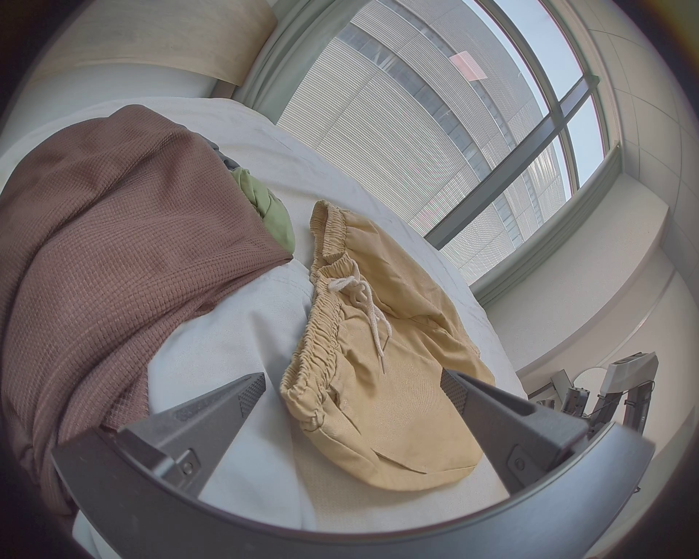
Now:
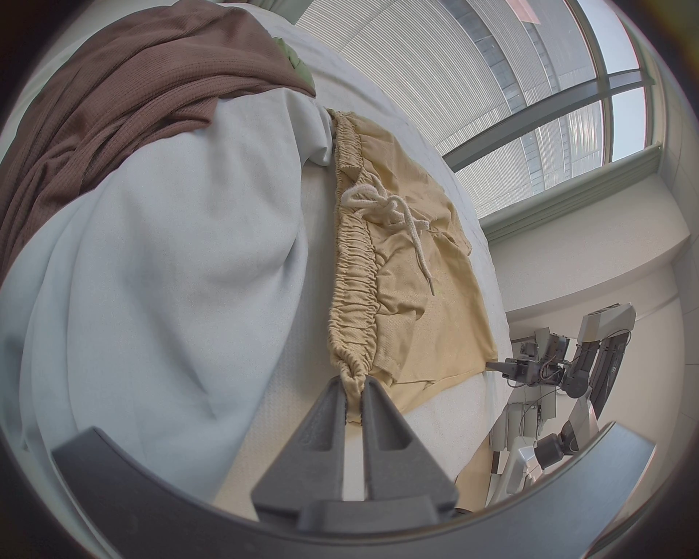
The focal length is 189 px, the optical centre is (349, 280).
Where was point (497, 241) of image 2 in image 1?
[492, 301]
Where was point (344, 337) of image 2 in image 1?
moved
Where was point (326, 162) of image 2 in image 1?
hidden
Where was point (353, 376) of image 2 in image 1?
moved
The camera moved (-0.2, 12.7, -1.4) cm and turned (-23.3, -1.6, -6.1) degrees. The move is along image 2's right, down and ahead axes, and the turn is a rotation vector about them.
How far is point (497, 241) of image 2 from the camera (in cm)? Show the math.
Match in image 1: (492, 301)
Lens distortion: too large to triangulate
Depth ≈ 166.6 cm
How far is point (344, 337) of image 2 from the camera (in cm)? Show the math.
Match in image 1: it moved, so can't triangulate
Depth ≈ 10.0 cm
